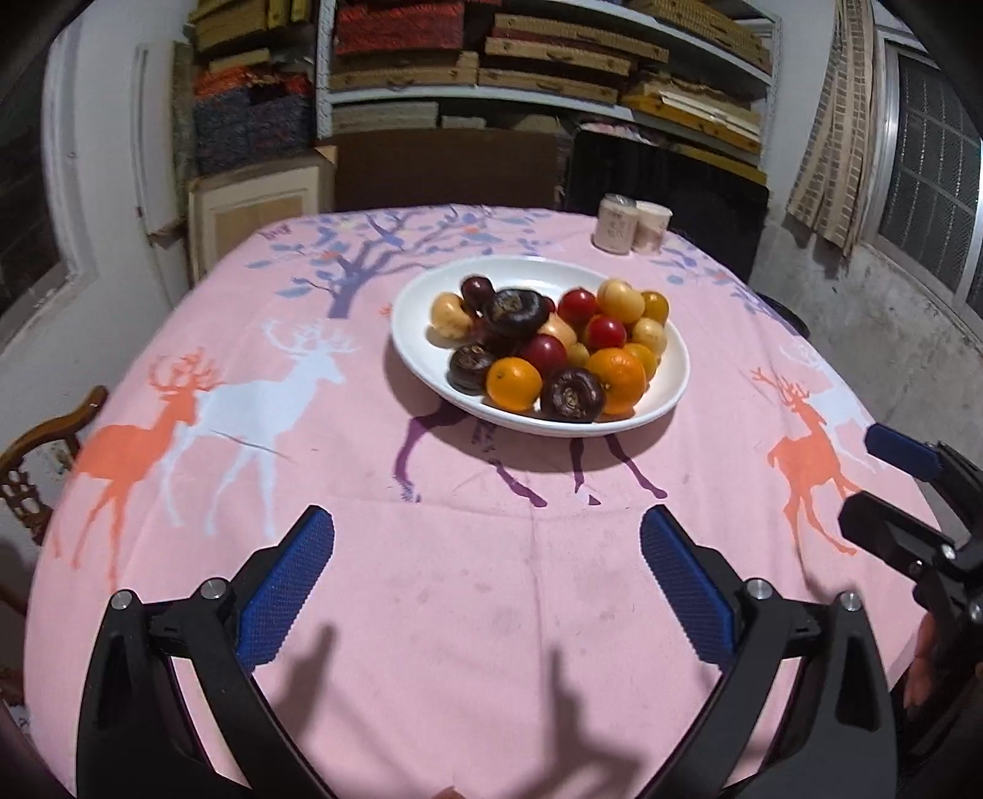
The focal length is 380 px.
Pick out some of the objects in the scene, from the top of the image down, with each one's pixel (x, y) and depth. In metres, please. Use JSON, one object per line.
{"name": "small jar", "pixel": [617, 222], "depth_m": 0.520}
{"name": "dark brown water chestnut", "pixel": [476, 291], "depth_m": 0.290}
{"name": "red cherry tomato", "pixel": [577, 307], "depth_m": 0.295}
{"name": "orange fruit", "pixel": [657, 308], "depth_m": 0.315}
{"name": "dark brown water chestnut", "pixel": [514, 313], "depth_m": 0.257}
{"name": "red cherry tomato", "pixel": [602, 332], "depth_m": 0.280}
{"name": "red cherry tomato", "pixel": [547, 353], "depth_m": 0.265}
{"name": "white plate", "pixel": [427, 359], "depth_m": 0.291}
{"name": "orange fruit", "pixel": [649, 359], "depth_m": 0.280}
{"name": "dark brown water chestnut", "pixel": [469, 365], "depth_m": 0.262}
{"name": "orange fruit", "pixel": [621, 375], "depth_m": 0.241}
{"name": "orange fruit", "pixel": [513, 384], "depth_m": 0.242}
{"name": "dark brown water chestnut", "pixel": [576, 394], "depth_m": 0.236}
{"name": "pink tablecloth", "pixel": [486, 619], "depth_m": 0.166}

